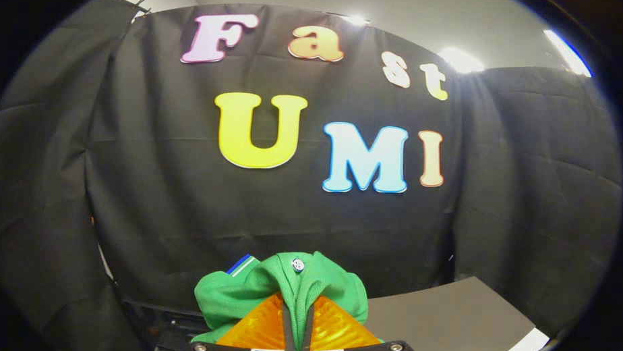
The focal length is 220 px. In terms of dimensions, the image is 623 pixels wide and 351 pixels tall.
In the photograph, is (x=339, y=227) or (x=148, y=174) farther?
(x=339, y=227)

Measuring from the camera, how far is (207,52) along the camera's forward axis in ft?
2.136

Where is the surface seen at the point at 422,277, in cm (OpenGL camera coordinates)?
(64.1, -63.9, -100.7)

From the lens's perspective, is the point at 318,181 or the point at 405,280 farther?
the point at 405,280

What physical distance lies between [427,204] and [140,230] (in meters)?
1.232

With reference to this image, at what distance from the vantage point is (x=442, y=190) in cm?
99.6

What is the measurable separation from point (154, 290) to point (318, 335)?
2.892 feet

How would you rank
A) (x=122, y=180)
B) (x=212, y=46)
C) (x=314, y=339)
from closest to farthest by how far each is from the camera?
(x=314, y=339), (x=122, y=180), (x=212, y=46)

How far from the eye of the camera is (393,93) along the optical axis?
0.911 meters

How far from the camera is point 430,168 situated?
3.173 ft

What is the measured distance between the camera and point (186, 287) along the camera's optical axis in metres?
0.644

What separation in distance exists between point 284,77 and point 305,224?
66.5 cm

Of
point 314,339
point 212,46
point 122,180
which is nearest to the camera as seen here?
point 314,339

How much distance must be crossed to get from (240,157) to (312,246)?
48.5 centimetres

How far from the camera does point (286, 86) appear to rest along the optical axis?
789mm

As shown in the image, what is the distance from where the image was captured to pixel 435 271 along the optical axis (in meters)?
1.034

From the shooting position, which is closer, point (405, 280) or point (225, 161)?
point (225, 161)

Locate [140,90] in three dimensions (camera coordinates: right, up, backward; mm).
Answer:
(-585, 371, -541)

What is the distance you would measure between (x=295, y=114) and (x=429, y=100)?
0.718 m

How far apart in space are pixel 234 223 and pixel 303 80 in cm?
68.5

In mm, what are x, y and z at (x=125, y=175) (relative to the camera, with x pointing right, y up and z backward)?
(-619, 23, -547)

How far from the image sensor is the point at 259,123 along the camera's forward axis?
772 mm

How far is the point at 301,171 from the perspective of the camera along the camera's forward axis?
83.4 cm
